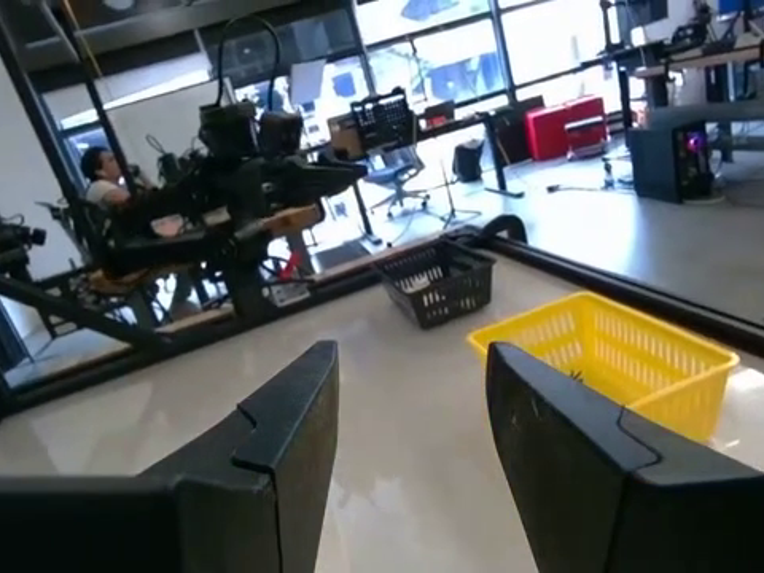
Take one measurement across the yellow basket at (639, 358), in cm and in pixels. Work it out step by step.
Real size ≈ 16.3 cm
Edge pixels: (514, 317), (723, 397)
Size in the image = √((723 - 514)² + (397 - 317)²) = 224 px
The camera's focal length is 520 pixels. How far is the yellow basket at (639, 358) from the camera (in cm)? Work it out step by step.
Distance from the camera = focal length × real size / size in the image = 520 × 16.3 / 224 = 37.8 cm
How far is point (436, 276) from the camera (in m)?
0.74
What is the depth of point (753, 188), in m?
2.95
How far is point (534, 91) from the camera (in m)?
4.03
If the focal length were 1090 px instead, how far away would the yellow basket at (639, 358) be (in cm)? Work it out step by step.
Distance from the camera = focal length × real size / size in the image = 1090 × 16.3 / 224 = 79.3 cm
